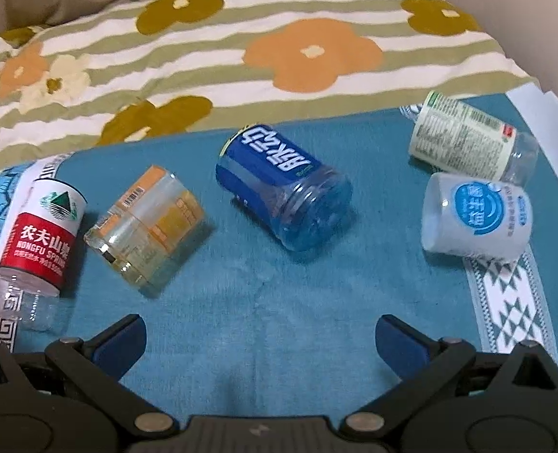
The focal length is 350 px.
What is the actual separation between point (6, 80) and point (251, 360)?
122.0cm

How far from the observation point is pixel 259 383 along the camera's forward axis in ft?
0.735

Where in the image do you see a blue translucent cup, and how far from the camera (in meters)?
(282, 187), 0.232 meters

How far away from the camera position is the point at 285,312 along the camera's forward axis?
24.8 centimetres

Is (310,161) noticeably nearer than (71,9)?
Yes

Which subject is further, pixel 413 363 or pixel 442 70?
pixel 442 70

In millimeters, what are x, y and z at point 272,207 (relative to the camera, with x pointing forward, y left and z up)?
(236, 4, 12)

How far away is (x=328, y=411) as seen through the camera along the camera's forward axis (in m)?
0.210

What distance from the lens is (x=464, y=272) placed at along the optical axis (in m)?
0.247

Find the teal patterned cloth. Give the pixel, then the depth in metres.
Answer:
(301, 312), 0.247 metres

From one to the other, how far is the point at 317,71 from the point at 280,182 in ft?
1.694

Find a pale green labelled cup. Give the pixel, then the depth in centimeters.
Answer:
(470, 144), 24.6 centimeters

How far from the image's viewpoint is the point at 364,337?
233 millimetres

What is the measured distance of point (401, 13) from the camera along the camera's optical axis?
76.1 centimetres

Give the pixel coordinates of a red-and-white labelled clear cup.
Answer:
(36, 245)

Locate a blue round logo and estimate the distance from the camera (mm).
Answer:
(477, 216), 209 mm

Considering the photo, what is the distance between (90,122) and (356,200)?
2.099ft

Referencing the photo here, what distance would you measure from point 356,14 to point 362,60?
214mm

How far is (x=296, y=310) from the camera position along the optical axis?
0.813ft

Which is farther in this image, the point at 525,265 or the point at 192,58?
the point at 192,58

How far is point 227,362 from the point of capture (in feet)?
0.766

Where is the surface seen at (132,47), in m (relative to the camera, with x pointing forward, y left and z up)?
(0.802, 0.376, 0.472)
